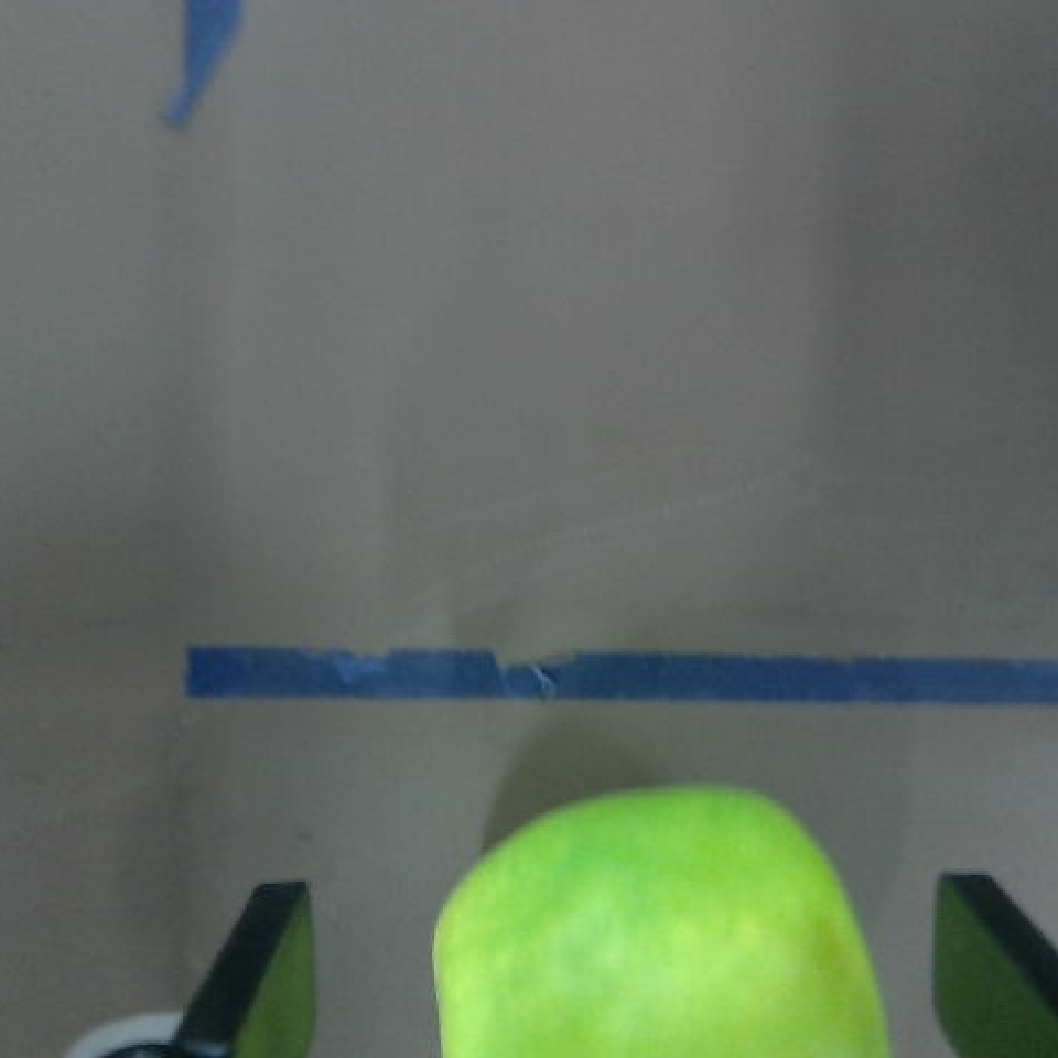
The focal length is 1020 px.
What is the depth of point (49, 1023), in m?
0.20
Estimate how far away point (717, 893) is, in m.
0.18
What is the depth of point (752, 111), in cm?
19.5
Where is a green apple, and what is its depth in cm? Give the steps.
Location: (671, 920)
Edges: (439, 922), (854, 922)
Apparent size = 854 - 439 = 415 px
Actual size: about 7.8 cm
Distance from the camera = focal length * actual size / apparent size = 1020 * 7.8 / 415 = 19.2 cm
